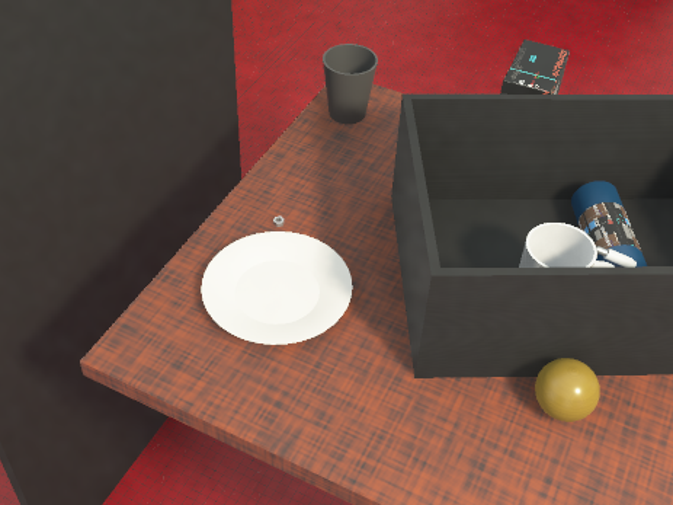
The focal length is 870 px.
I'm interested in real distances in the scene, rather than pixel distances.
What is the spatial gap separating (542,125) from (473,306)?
319mm

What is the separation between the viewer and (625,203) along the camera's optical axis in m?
1.184

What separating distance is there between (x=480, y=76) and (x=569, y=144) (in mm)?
1569

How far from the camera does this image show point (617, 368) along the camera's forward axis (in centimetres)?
97.7

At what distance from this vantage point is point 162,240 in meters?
1.472

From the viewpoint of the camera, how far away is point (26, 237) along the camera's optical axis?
1.134 m

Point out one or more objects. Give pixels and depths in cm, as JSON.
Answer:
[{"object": "plate", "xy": [276, 287], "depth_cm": 105.5}, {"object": "cup", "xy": [349, 88], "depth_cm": 122.9}, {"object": "ball", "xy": [567, 390], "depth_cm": 89.8}]

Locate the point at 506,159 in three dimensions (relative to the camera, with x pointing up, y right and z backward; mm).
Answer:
(121, 222, -1128)

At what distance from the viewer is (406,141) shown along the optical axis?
3.364 feet

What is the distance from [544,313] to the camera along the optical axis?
0.901 metres

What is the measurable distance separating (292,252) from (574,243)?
341 mm

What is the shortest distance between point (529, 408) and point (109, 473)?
3.077 ft

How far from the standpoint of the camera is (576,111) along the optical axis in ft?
3.530

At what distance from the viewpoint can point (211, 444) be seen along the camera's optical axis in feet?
5.646

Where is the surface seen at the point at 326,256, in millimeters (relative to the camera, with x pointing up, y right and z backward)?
(-5, -13, -1080)
